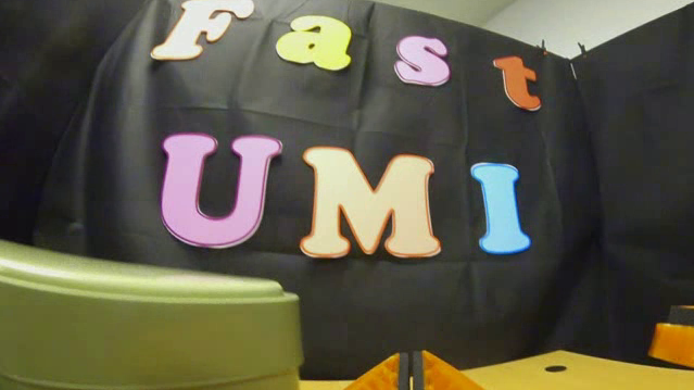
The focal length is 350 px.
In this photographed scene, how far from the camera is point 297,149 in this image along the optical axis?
831 mm

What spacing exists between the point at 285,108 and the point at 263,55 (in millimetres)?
220

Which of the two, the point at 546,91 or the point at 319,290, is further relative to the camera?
the point at 546,91

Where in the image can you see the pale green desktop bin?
(135, 367)

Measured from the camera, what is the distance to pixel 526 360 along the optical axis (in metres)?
0.746

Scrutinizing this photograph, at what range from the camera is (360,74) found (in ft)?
3.104

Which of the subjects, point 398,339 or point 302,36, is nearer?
point 398,339

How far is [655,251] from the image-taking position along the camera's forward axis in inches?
25.62

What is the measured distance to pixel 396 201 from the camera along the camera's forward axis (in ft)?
2.731

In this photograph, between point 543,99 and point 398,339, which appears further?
point 543,99

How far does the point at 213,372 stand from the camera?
0.123 meters

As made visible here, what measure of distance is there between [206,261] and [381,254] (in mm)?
403

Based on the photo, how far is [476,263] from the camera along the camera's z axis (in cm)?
81.7

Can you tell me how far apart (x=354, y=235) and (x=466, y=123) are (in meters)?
0.507

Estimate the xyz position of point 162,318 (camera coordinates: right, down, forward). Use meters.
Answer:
(-0.073, 0.052, 0.110)

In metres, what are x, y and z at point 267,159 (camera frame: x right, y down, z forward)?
(-0.192, -0.096, 0.808)

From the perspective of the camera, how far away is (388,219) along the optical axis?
0.817m

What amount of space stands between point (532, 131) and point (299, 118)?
73.4 cm
